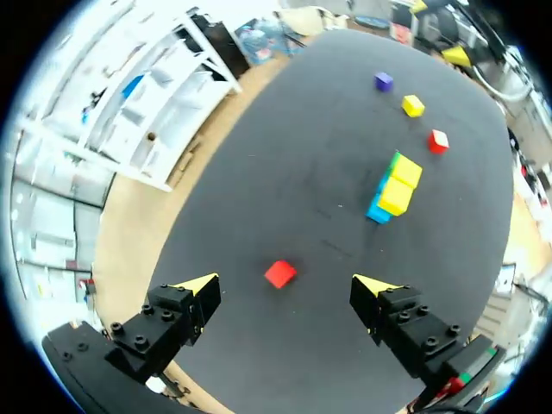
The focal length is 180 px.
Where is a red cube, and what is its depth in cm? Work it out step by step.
Pixel: (280, 272)
Edges: (271, 264), (289, 282)
Span in the image = √((289 − 271)² + (282 − 264)²) = 25 px
Physical span ≈ 3.6 cm
Depth = focal length × physical span ÷ span in the image = 180 × 3.6 ÷ 25 = 25.9 cm
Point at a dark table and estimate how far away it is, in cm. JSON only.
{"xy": [285, 172], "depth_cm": 30.9}
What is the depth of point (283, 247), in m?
0.284
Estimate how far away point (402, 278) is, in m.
0.223
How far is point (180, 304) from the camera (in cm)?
6.1
